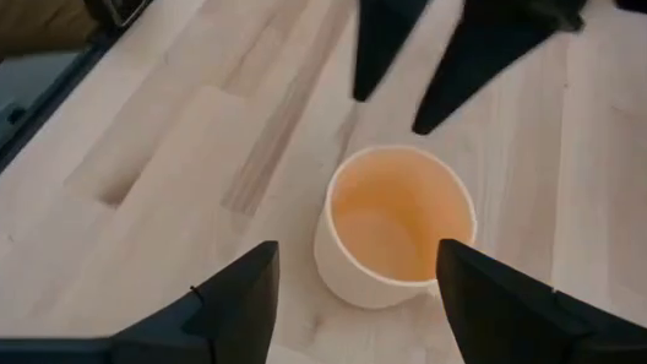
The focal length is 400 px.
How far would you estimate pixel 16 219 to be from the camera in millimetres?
275

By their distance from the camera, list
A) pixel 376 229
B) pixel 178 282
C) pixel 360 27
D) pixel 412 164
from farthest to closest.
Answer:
pixel 376 229 → pixel 178 282 → pixel 412 164 → pixel 360 27

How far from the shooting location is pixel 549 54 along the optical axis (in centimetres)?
43.1

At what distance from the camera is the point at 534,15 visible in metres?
0.162

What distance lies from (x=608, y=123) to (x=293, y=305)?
0.359m

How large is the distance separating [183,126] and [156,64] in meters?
0.073

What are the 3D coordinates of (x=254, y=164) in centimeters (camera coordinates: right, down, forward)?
(-5.6, -1.4, 32.1)

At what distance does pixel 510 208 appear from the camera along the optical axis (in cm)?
33.5

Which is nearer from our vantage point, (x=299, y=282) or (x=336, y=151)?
(x=299, y=282)

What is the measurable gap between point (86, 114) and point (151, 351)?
338 mm

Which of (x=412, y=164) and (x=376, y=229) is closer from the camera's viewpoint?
(x=412, y=164)

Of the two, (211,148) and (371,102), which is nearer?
(211,148)

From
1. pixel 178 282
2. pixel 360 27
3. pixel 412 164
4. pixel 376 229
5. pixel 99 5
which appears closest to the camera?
pixel 360 27

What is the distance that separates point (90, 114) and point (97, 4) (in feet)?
0.315

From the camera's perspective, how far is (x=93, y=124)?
31.8cm

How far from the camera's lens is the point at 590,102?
40.6 centimetres

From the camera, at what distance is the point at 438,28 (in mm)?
425

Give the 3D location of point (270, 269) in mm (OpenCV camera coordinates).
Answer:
(-12, 20, 89)

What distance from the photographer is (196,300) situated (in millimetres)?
69

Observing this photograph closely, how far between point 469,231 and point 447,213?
3.0 centimetres

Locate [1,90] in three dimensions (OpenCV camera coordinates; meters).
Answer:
(-0.852, -0.243, 1.033)

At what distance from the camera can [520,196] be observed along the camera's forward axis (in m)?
0.343

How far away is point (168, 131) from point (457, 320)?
0.954ft
